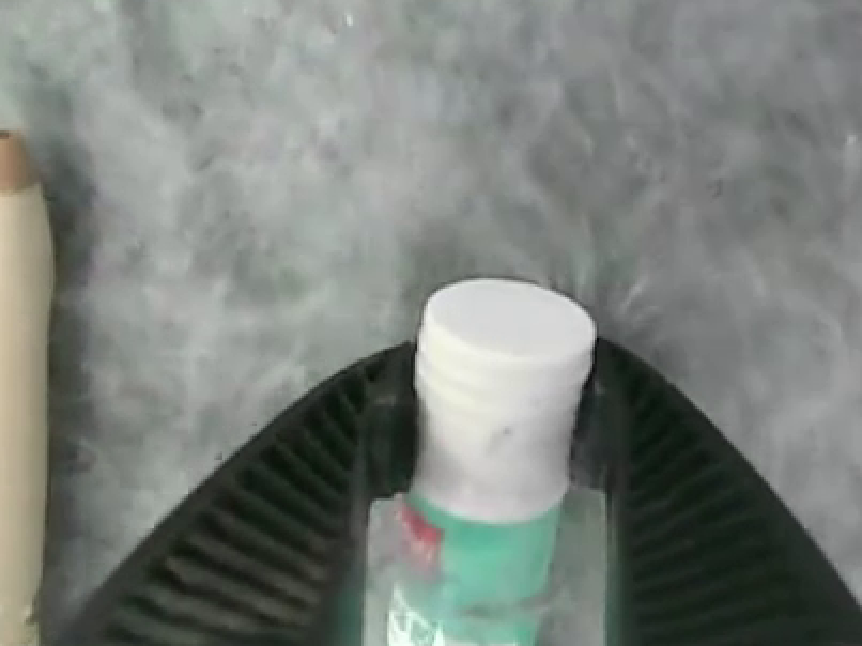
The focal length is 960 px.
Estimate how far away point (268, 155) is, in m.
0.114
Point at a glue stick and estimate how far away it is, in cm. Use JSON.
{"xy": [503, 347], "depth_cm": 10.7}
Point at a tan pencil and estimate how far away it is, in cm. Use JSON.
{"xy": [1, 257], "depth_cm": 11.4}
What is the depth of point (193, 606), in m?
0.084
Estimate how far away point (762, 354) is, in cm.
12.3
